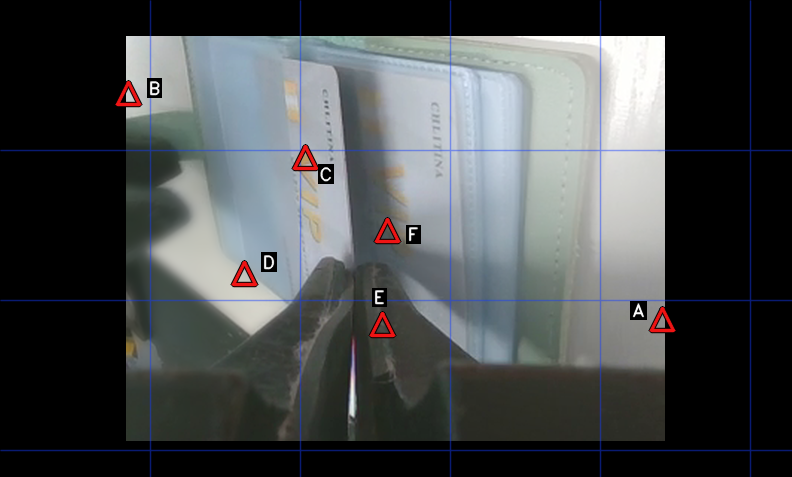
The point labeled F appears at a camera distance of 158 mm.
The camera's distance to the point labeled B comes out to 273 mm.
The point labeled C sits 162 mm from the camera.
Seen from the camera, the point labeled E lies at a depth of 97 mm.
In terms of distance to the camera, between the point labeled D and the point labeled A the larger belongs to the point labeled D.
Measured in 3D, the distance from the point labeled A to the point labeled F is 70 mm.
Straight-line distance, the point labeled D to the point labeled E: 172 mm.
